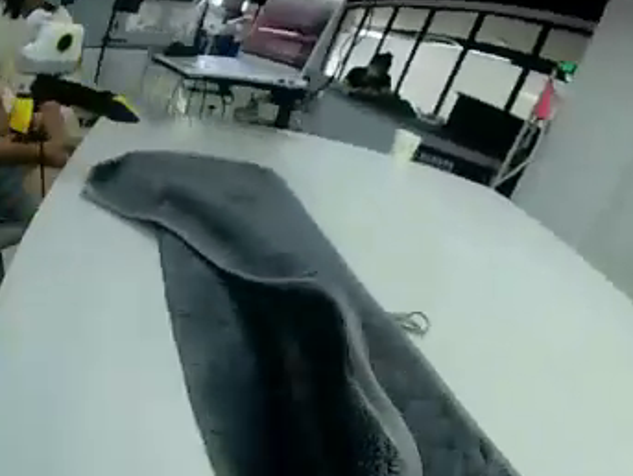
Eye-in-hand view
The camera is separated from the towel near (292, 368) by 22.9 cm.
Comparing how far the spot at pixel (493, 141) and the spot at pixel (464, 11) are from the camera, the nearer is the spot at pixel (493, 141).
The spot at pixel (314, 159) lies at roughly 76.6 cm from the camera.
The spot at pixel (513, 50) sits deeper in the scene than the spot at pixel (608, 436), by 336.8 cm.
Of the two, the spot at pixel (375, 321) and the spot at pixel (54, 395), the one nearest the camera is the spot at pixel (54, 395).
